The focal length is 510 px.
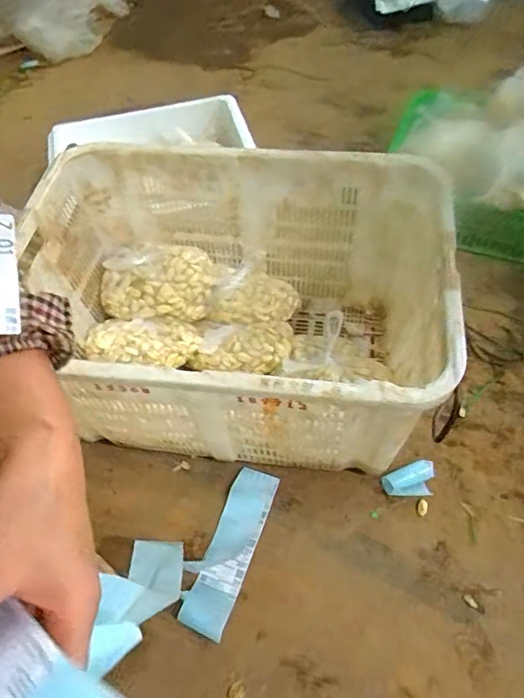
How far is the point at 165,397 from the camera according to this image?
2.337ft

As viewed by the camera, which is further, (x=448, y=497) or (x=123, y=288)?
(x=123, y=288)

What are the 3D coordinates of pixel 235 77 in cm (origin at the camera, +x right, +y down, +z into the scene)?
(-10.9, -110.9, 207.9)

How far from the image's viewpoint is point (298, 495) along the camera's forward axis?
92.5cm

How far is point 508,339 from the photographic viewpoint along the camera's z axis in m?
1.08

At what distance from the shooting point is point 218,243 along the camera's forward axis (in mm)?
1108

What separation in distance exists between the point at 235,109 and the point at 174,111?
0.620 feet

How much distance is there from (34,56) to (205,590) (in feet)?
6.60

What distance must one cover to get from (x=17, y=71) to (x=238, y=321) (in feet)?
5.43

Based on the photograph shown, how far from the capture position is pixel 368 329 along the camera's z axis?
1111 mm

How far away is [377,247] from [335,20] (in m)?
1.95

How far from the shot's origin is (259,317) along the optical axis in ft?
3.48

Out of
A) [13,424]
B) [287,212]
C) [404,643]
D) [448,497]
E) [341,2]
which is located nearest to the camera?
[13,424]

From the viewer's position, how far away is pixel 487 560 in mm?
847

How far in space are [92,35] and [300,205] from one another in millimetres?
1624

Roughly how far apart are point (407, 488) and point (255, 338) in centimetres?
39.9

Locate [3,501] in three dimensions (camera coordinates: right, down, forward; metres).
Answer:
(-0.111, 0.066, 0.219)

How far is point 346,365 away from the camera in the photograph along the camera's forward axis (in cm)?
98.8

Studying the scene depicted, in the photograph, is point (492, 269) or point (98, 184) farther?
point (492, 269)

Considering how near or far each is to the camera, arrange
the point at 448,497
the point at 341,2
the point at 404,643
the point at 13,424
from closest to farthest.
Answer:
the point at 13,424 < the point at 404,643 < the point at 448,497 < the point at 341,2

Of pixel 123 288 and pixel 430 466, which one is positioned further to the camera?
pixel 123 288

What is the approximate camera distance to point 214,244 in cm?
110.6

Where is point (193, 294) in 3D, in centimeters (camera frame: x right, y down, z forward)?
(-14.3, -11.3, 105.8)
